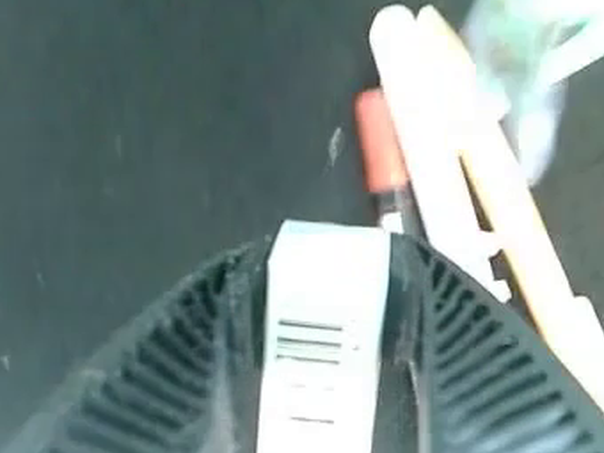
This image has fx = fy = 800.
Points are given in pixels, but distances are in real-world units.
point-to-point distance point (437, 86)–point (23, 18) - 4.5 inches
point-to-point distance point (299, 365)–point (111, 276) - 4.2 inches
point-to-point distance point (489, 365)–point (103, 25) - 6.3 inches
